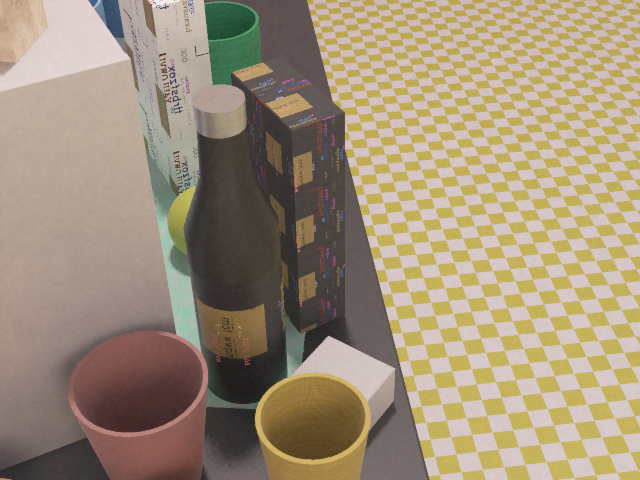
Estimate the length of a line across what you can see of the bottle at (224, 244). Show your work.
True size ≈ 5.8 cm
Edge pixels: (186, 247), (279, 241)
Size in pixels = √((279 - 186)² + (247 - 241)²) = 93 px
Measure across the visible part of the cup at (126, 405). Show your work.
True size ≈ 7.8 cm
Edge pixels: (70, 405), (205, 405)
Size in pixels = 205 - 70 = 135 px
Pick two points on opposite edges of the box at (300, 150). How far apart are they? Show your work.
True size ≈ 20.0 cm
Edge pixels: (279, 58), (338, 316)
Size in pixels = √((338 - 279)² + (316 - 58)²) = 265 px
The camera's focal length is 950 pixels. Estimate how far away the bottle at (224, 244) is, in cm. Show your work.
Distance = focal length · true size / size in pixels = 950 · 5.8 / 93 = 59.2 cm
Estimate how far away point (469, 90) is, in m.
2.308
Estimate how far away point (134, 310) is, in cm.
59.5
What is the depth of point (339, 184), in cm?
64.2
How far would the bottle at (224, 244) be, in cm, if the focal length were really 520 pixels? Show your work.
Distance = focal length · true size / size in pixels = 520 · 5.8 / 93 = 32.4 cm
